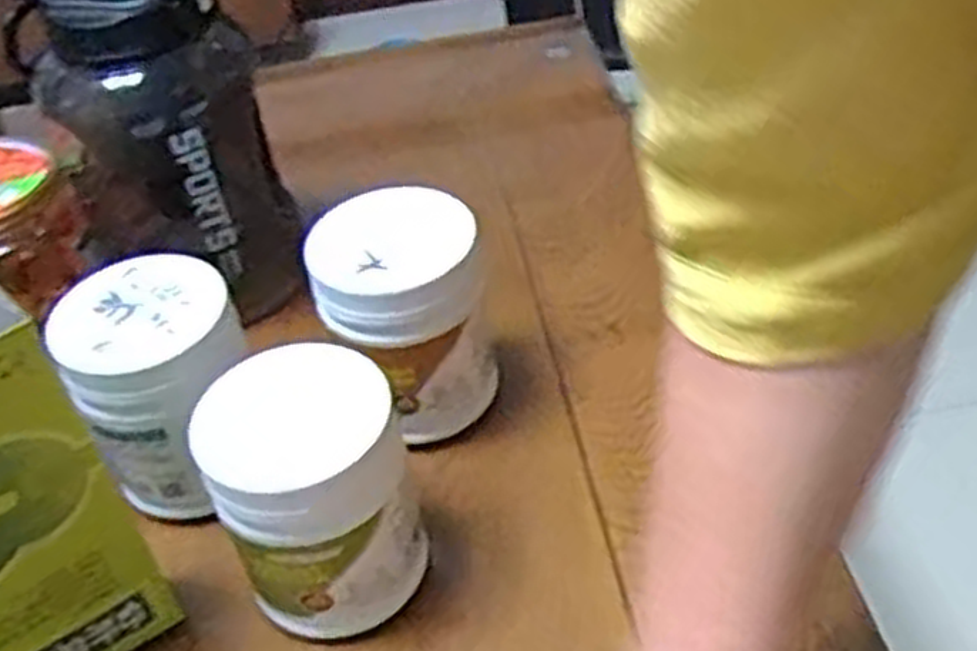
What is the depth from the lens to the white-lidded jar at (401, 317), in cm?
58.7
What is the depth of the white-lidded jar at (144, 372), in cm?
56.6
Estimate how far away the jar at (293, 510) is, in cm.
50.2
